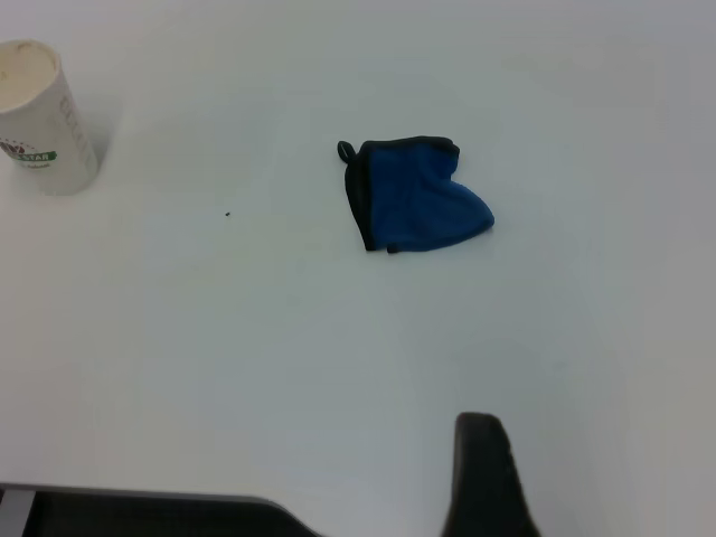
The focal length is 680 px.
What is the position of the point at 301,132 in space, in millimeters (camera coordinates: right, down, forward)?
(-47, -132, 633)

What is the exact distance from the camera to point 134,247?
577 mm

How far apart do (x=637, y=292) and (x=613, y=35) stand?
29.1 centimetres

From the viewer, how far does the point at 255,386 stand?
0.506 m

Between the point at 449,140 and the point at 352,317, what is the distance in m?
0.191

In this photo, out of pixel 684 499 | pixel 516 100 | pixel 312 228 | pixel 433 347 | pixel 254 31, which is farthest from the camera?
pixel 254 31

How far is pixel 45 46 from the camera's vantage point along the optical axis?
1.733ft

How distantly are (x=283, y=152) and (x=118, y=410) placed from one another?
266mm

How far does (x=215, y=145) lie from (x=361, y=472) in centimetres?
33.0

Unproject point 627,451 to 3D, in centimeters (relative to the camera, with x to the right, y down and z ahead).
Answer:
(18.7, 12.1, 46.7)

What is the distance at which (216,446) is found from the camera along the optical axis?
1.589ft

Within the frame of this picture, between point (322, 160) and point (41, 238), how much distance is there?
0.824 ft

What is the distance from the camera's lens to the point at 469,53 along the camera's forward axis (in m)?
0.674

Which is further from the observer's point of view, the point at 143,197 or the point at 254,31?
the point at 254,31

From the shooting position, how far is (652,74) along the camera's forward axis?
2.115 feet

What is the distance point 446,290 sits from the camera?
0.539m

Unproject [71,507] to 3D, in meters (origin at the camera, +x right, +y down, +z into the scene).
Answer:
(-0.192, 0.160, 0.471)

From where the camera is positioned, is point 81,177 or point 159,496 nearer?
point 159,496

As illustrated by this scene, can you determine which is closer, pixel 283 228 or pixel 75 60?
pixel 283 228

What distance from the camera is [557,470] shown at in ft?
1.518

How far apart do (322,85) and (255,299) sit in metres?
0.240

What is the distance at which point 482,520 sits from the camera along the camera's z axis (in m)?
0.090

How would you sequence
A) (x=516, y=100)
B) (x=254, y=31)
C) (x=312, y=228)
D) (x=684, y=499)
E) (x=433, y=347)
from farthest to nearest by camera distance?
(x=254, y=31) > (x=516, y=100) > (x=312, y=228) > (x=433, y=347) > (x=684, y=499)
